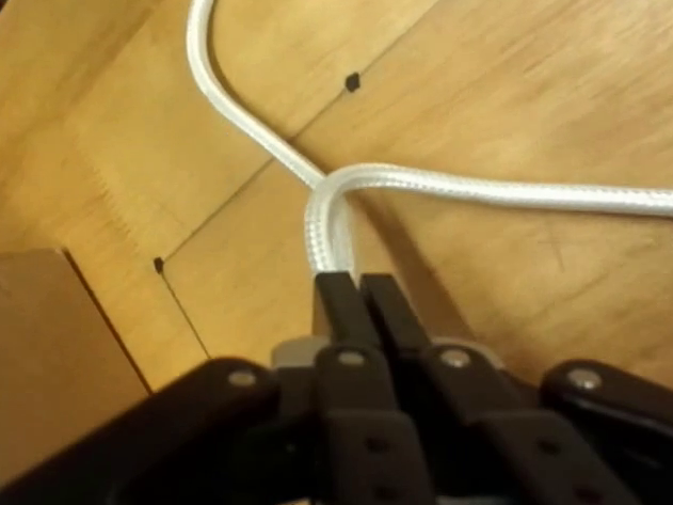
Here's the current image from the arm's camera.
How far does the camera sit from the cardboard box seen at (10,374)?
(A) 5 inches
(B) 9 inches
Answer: (B)
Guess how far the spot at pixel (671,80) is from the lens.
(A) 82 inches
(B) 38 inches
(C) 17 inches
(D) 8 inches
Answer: (D)
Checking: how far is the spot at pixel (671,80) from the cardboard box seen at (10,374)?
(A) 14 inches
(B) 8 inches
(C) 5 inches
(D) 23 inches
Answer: (B)
